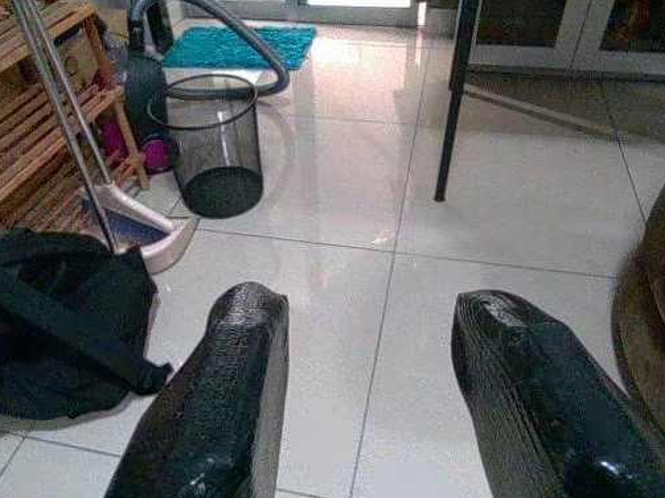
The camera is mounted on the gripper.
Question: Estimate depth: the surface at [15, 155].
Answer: 1011 mm

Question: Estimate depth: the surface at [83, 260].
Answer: 900 mm

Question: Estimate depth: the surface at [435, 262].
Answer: 1119 mm

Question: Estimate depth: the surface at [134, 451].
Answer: 60 mm

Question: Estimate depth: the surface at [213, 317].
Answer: 81 mm

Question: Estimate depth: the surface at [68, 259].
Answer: 864 mm

